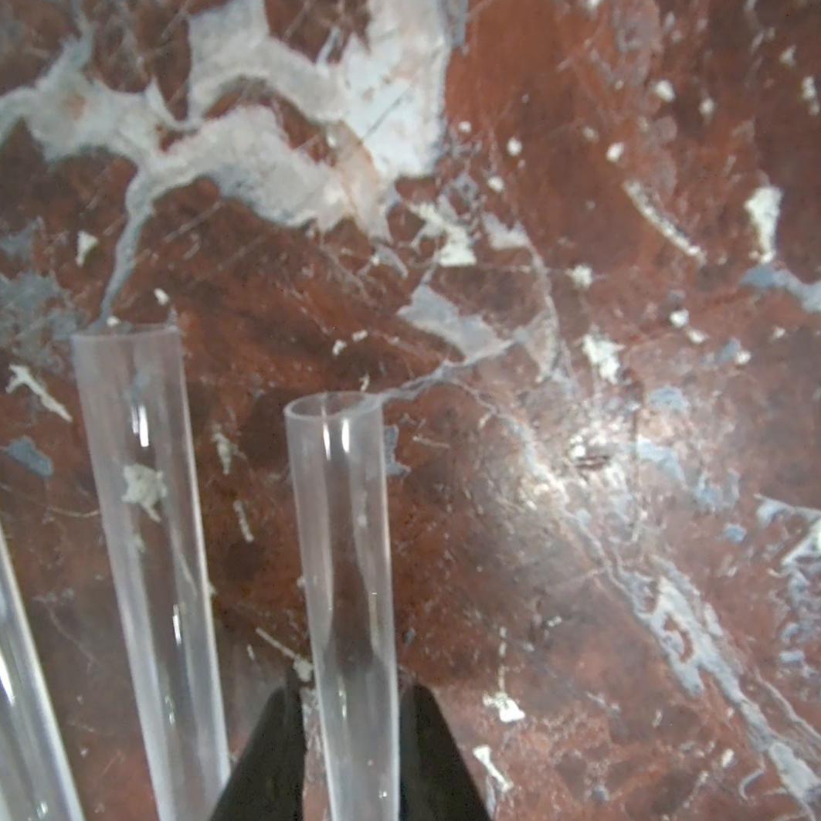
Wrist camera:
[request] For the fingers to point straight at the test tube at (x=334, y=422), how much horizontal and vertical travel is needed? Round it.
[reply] 0 centimeters left; 5 centimeters up.
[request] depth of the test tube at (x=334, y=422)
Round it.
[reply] 9 centimeters.
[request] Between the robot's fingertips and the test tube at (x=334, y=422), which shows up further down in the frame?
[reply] The robot's fingertips.
